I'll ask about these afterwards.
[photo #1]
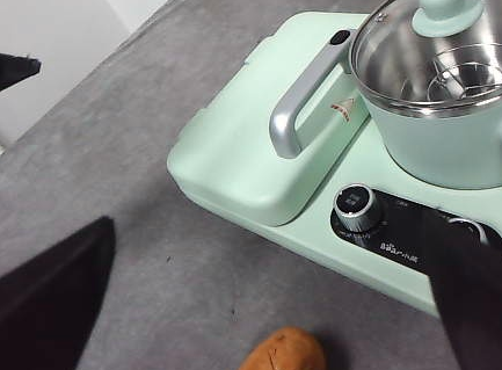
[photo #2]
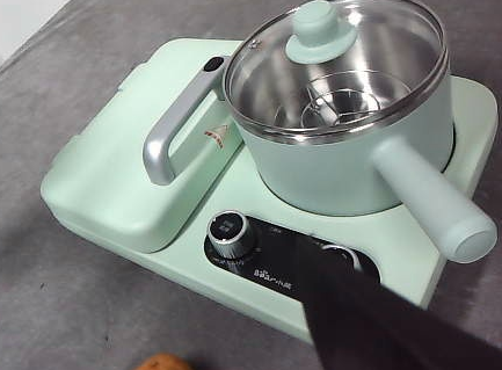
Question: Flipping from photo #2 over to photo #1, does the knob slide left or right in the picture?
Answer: right

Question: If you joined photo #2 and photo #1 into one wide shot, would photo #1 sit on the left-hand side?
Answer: yes

